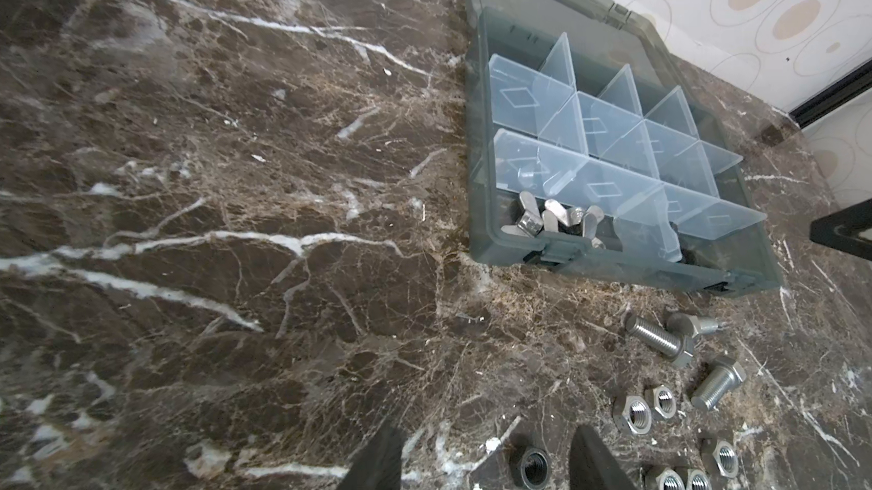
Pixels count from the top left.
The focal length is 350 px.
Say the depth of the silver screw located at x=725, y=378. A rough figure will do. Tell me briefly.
Estimated at 11 inches.

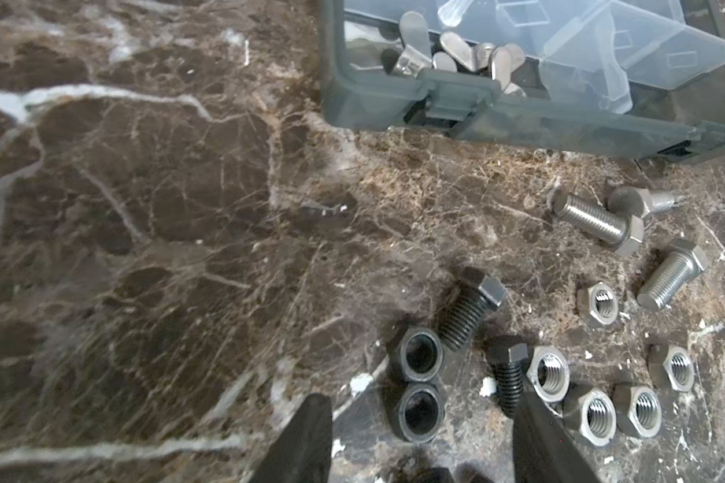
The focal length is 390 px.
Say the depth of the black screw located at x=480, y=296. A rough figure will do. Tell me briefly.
Estimated at 7 inches.

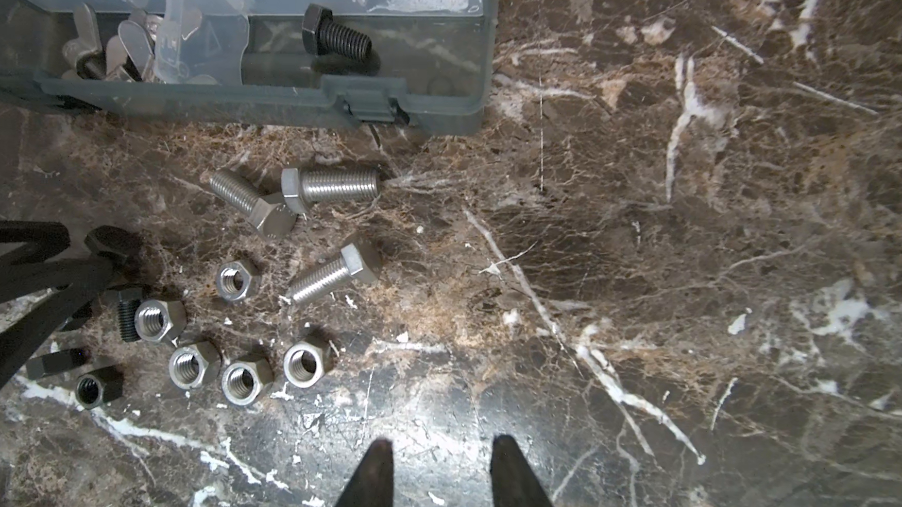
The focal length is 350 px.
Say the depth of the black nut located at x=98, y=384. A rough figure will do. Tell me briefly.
Estimated at 8 inches.

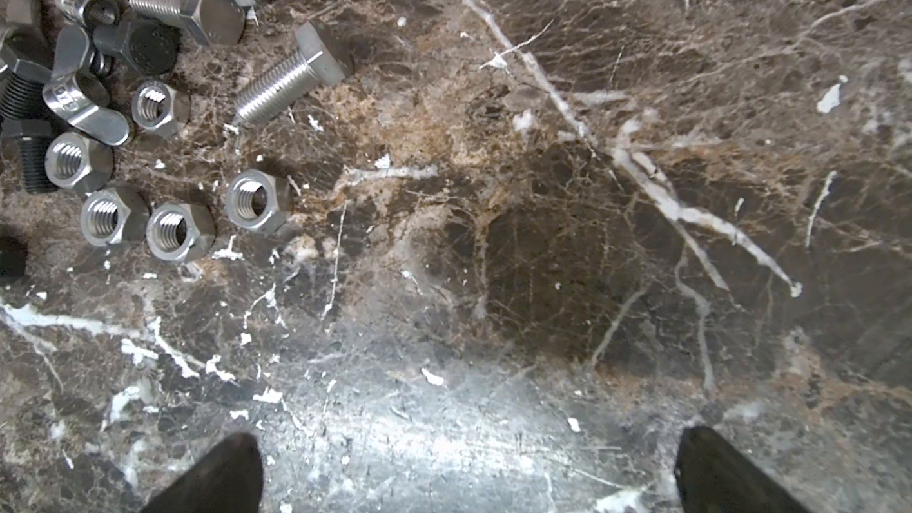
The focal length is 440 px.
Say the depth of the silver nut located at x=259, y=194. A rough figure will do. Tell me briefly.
Estimated at 8 inches.

